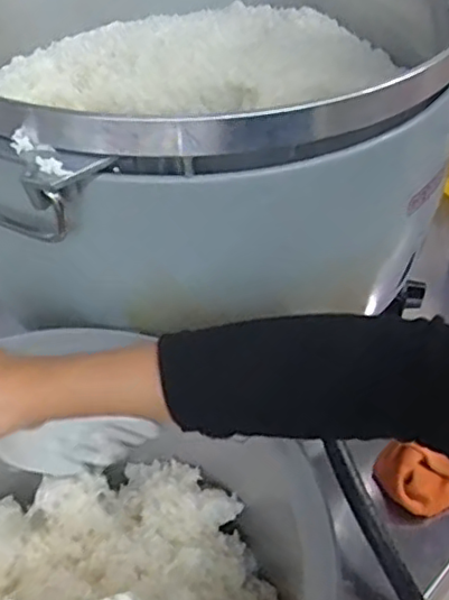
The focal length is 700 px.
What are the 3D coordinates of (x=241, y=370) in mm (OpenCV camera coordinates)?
(10, 41, 406)

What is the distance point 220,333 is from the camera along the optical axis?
409mm

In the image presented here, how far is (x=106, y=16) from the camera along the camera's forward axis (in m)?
0.77

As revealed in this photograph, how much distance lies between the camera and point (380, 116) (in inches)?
21.29

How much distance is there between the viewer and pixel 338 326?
404 millimetres

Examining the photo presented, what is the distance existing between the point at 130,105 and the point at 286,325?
33.4cm

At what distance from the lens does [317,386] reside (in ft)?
1.31

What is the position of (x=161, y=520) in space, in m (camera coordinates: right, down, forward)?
(-0.048, 0.169, 0.545)

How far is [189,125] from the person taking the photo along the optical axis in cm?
39.8

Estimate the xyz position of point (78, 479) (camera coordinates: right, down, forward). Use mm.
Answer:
(-117, 145, 577)

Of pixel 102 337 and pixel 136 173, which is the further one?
pixel 102 337

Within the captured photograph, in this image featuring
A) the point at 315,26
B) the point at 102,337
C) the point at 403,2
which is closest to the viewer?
the point at 102,337

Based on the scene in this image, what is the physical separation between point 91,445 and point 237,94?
0.34m

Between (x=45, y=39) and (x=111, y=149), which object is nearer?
(x=111, y=149)

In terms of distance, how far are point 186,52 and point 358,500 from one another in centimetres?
45.2

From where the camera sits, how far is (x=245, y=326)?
0.41 metres

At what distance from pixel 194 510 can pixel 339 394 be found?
0.691 feet

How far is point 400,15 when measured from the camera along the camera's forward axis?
64.9 centimetres

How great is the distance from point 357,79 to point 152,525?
43.3 cm

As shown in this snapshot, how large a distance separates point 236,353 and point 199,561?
0.21 meters

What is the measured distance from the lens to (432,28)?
603 mm

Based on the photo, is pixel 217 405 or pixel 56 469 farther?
pixel 56 469

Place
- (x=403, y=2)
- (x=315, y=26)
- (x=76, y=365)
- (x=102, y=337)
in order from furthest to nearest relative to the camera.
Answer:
(x=315, y=26) > (x=403, y=2) > (x=102, y=337) > (x=76, y=365)
